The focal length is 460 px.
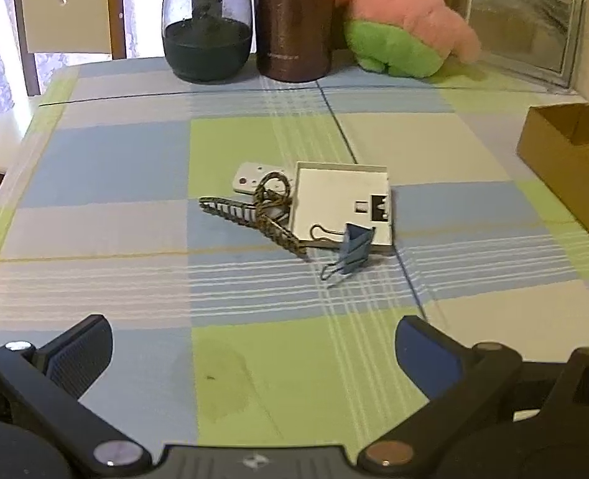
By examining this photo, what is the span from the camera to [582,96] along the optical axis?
657 millimetres

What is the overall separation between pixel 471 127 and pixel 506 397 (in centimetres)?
52.9

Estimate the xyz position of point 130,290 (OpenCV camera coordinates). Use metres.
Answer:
(-0.126, 0.041, 0.346)

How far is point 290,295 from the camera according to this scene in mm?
355

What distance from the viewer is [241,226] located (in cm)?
40.6

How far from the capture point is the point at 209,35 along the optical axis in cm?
56.5

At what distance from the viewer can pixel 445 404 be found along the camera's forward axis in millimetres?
76

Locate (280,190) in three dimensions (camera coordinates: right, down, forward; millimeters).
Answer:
(-13, -46, 429)

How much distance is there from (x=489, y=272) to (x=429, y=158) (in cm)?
16.7

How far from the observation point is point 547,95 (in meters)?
0.641

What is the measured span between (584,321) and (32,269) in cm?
47.1

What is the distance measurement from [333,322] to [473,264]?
0.460 feet

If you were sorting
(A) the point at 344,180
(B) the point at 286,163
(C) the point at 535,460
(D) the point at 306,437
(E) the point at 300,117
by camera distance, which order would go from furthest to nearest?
(E) the point at 300,117, (B) the point at 286,163, (A) the point at 344,180, (D) the point at 306,437, (C) the point at 535,460

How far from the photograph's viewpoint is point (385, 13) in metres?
0.566

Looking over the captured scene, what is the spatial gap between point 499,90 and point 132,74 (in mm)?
547

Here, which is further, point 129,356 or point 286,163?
point 286,163

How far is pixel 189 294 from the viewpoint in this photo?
1.145 ft

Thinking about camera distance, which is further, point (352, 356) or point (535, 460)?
point (352, 356)

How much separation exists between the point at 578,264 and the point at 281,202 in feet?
0.958

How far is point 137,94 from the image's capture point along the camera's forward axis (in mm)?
569

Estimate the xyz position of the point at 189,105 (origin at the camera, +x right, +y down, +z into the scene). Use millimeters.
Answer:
(-130, -167, 554)

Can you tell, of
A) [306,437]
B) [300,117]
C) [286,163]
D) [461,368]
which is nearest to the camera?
[461,368]

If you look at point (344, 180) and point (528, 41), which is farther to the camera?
point (528, 41)
